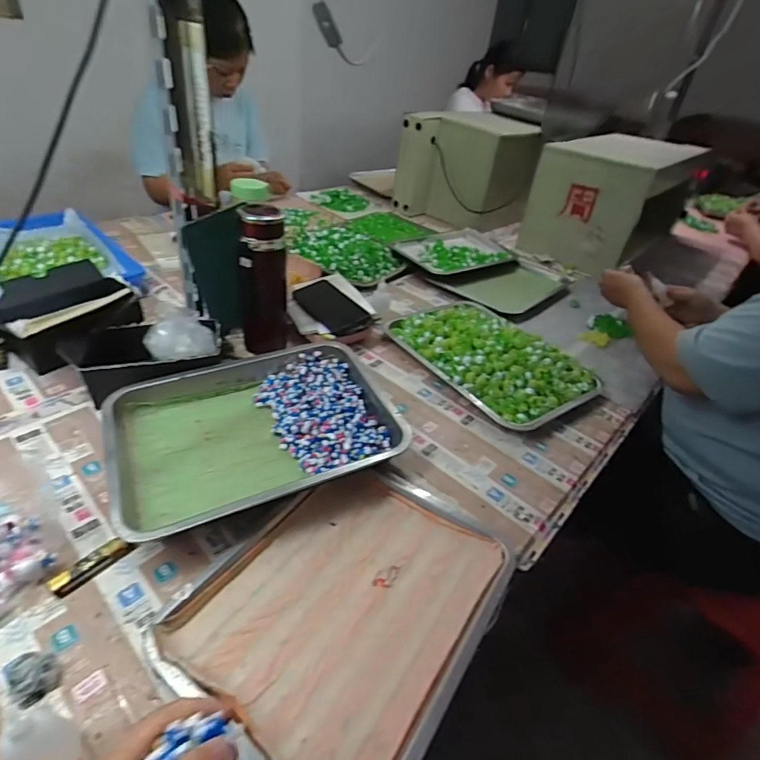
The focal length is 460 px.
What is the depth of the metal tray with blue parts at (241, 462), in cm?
62.6
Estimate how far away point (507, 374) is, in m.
0.782
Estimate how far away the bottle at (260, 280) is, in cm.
72.0
